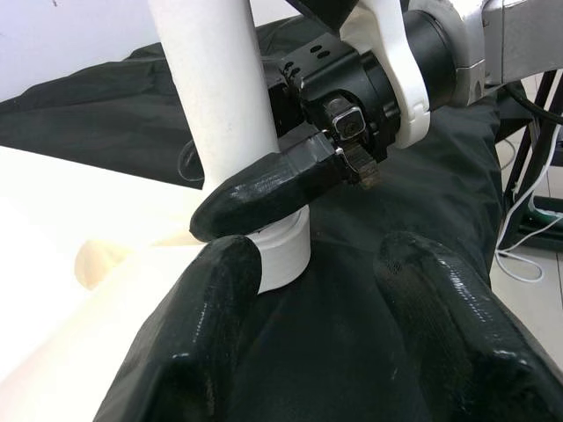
In camera coordinates, the surface at <336, 366> has a depth of 17cm.
The camera sees the surface at <342, 233> at a depth of 24cm.
Out of the surface at <445, 183> and the surface at <353, 132>, closest to the camera is the surface at <353, 132>.
In this photo, of the surface at <353, 144> and the surface at <444, 308>, the one closer to the camera is the surface at <444, 308>.
The segment joining the surface at <353, 132> and the surface at <336, 366> has a length of 11cm.
The distance from the camera to the surface at <167, 309> is 7cm.
The segment joining the surface at <167, 309> and the surface at <445, 183> has a length of 27cm.
